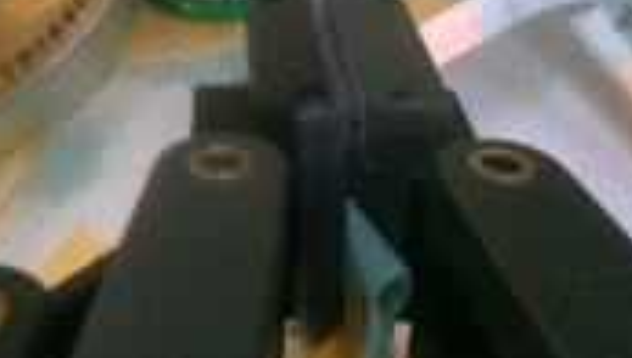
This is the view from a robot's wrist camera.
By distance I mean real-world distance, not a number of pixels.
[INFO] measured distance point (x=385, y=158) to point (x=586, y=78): 11.3 cm.
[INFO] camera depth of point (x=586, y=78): 18.8 cm.
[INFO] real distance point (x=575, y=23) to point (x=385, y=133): 11.4 cm.
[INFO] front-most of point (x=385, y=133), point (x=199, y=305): Point (x=199, y=305).
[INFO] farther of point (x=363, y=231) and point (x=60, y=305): Point (x=363, y=231).
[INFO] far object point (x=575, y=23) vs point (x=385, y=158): Point (x=575, y=23).
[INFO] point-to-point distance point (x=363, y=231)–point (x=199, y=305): 3.2 cm.
